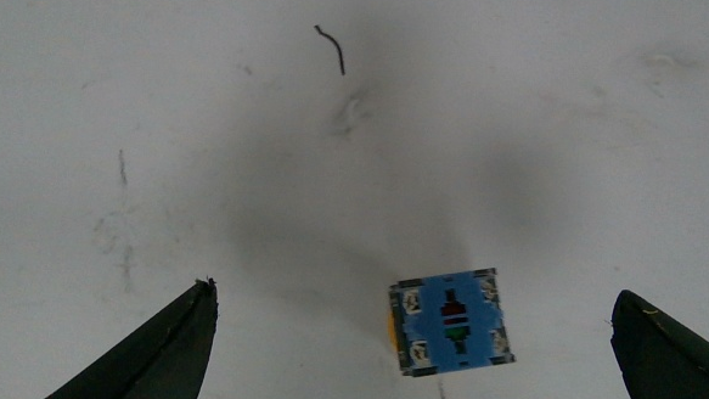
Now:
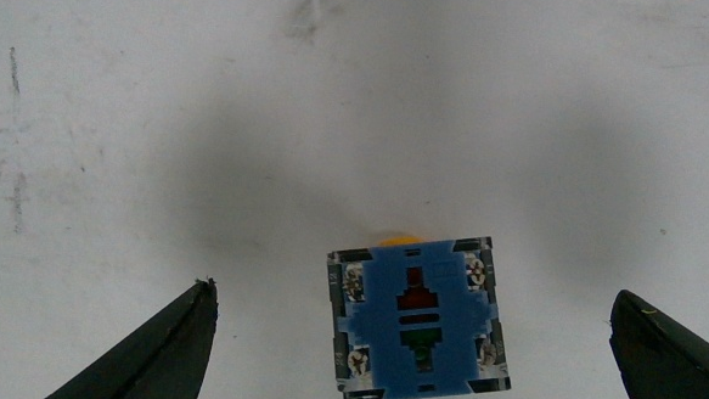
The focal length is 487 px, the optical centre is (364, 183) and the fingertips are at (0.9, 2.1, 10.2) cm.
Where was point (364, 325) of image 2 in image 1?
[421, 326]
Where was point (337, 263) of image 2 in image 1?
[397, 291]
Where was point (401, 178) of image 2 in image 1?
[422, 236]
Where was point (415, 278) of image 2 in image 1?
[451, 296]
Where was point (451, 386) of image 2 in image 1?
[478, 361]
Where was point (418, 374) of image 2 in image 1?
[458, 355]
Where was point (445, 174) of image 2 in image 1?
[454, 232]
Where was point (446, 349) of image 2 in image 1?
[473, 339]
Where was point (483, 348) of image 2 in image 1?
[496, 338]
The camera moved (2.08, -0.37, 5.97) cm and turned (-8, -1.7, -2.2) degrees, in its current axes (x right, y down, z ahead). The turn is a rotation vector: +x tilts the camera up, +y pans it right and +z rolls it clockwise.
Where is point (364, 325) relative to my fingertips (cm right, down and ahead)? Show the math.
Same point in image 1: (421, 326)
Lens distortion: small
Without the rotation = (421, 326) rotated by (8, 1.7, 2.2) degrees = (430, 257)
Shift in y = 257 − 325 = -68 px
Pixels from centre = 257 − 183 = 74 px
Depth = (focal length × move down − pixels from centre × move ahead) / shift = (487 × (-0.37) − 74 × 5.97) / (-68) = (-180.19 − 441.78) / (-68) = -621.97 / (-68) = 9.1 cm
Right of the camera = (x − centre x) × depth / focal length = (364 − 364) × 9.1 / 487 = 0.0 cm
Down from the camera = (y − centre y) × depth / focal length = (325 − 183) × 9.1 / 487 = 2.7 cm
From the fingertips = (right, down, depth) − fingertips = (0.0, 2.7, 9.1) − (0.9, 2.1, 10.2) = (-0.9, 0.6, -1.1) cm
Between the fingers? yes
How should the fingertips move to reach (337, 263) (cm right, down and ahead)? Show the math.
Same point in image 1: (397, 291)
Lens distortion: small
Without the rotation = (397, 291) rotated by (8, 1.7, 2.2) degrees = (408, 223)
Shift in x = 408 − 337 = 71 px
Pixels from centre = 408 − 364 = 44 px
Depth = (focal length × move right − pixels from centre × move ahead) / shift = (487 × 2.08 − 44 × 5.97) / 71 = (1012.96 − 262.68) / 71 = 750.28 / 71 = 10.6 cm
Right of the camera = (x − centre x) × depth / focal length = (337 − 364) × 10.6 / 487 = -0.6 cm
Down from the camera = (y − centre y) × depth / focal length = (263 − 183) × 10.6 / 487 = 1.7 cm
From the fingertips = (right, down, depth) − fingertips = (-0.6, 1.7, 10.6) − (0.9, 2.1, 10.2) = (-1.5, -0.4, 0.4) cm
Between the fingers? yes
